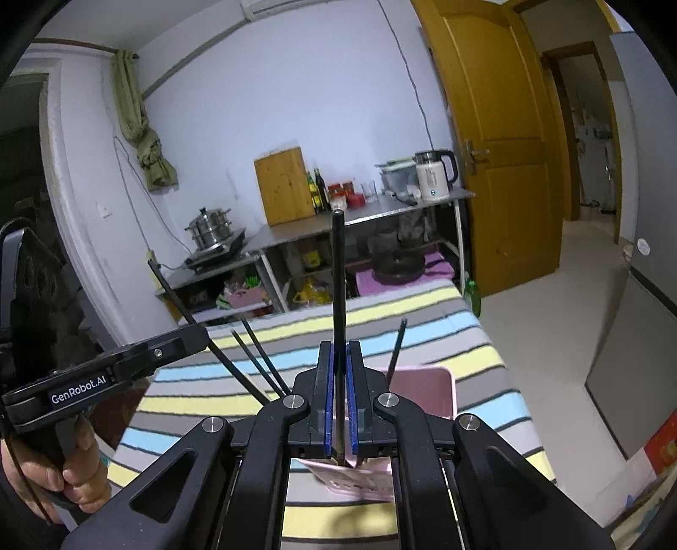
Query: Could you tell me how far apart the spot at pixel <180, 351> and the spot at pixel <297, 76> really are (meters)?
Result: 1.703 m.
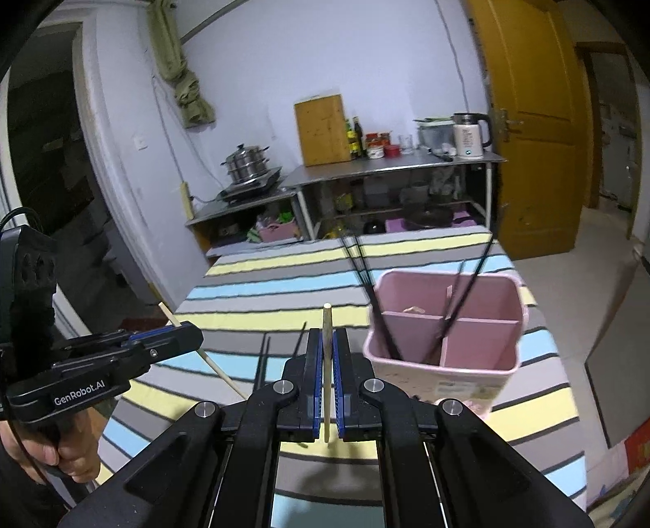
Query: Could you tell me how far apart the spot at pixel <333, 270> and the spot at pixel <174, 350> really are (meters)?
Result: 0.420 m.
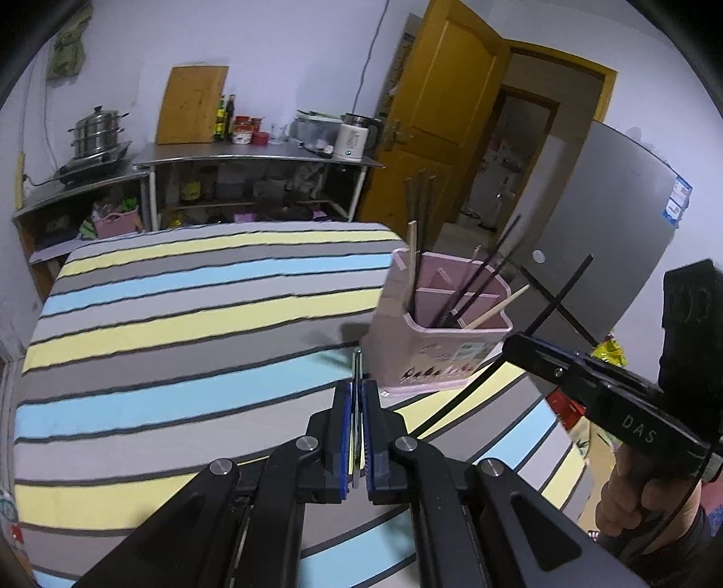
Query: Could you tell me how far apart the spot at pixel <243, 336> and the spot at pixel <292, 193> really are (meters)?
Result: 1.365 m.
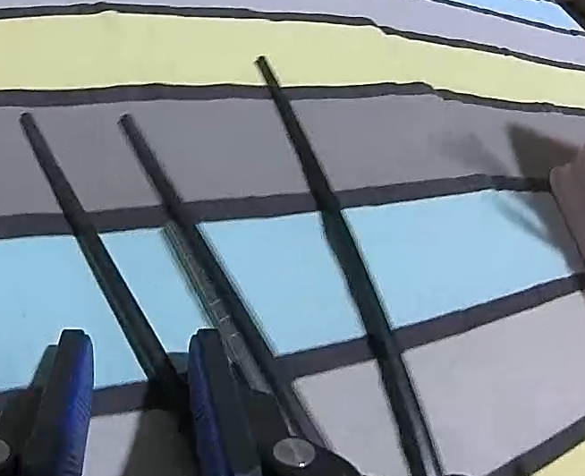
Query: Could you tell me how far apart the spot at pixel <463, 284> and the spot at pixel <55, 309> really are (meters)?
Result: 0.130 m.
